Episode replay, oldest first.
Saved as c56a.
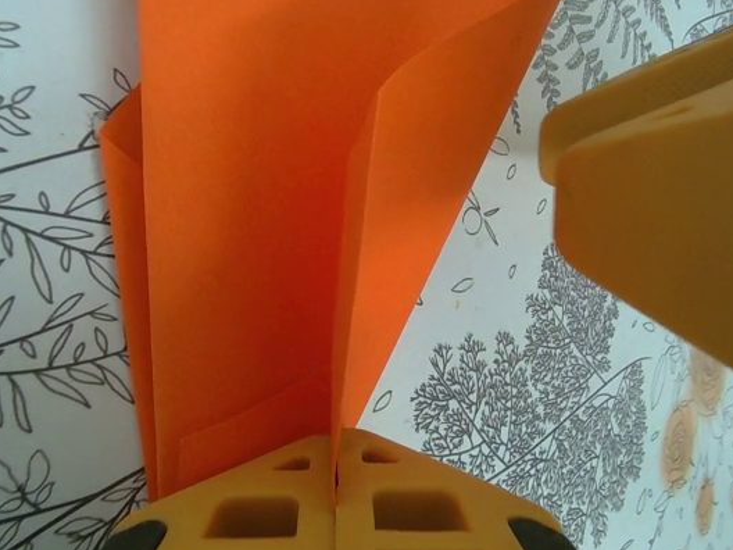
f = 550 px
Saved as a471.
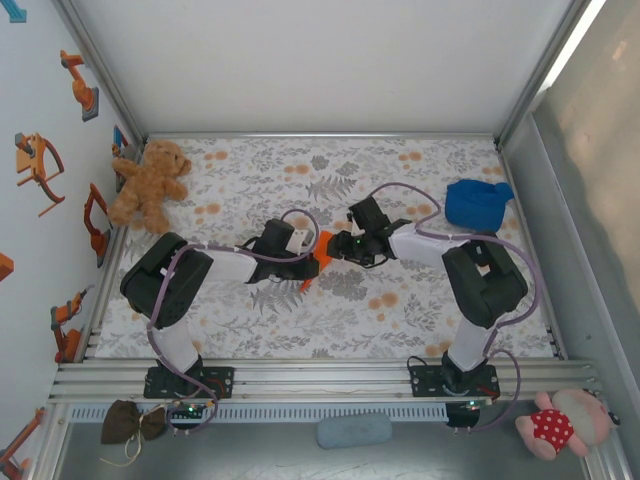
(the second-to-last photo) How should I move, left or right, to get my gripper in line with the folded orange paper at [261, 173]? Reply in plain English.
Left, as far as I can tell.

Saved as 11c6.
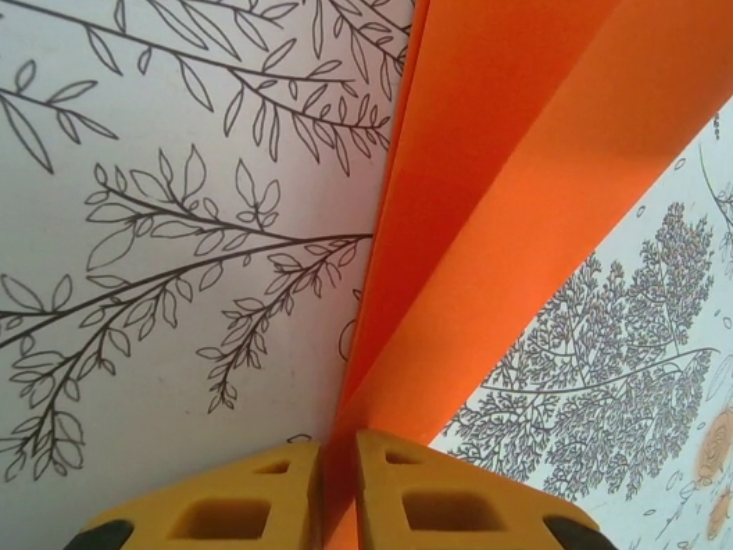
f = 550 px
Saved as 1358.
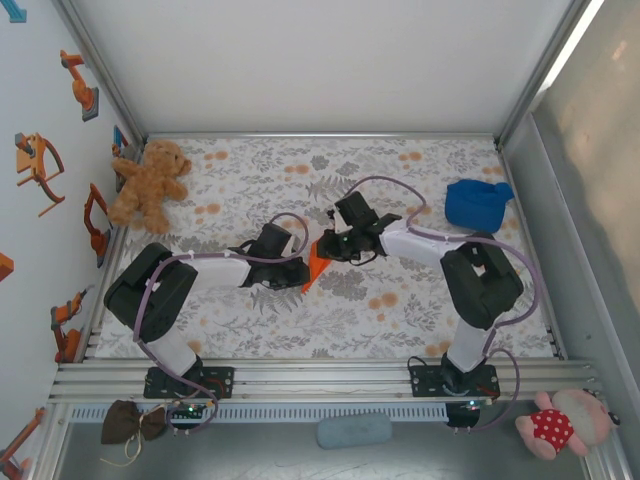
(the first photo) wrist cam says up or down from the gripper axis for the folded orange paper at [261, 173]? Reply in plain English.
Up in the wrist-cam view.

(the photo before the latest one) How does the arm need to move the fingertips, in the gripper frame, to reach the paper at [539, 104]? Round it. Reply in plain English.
Head 3 cm right, 6 cm up and 2 cm forward.

